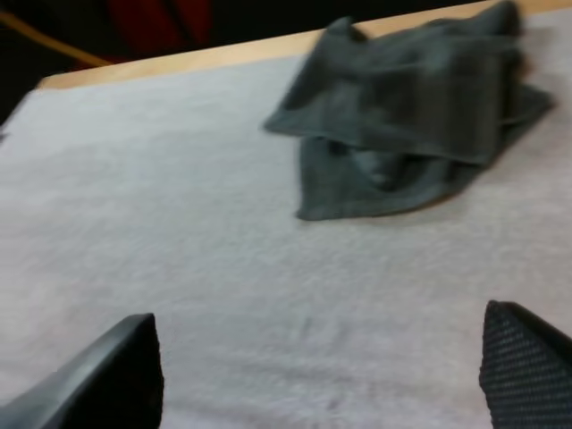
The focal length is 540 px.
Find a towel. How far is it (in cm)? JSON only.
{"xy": [399, 115], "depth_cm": 51.6}
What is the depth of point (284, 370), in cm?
42.9
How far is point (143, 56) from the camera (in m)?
1.405
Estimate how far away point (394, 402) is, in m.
0.383
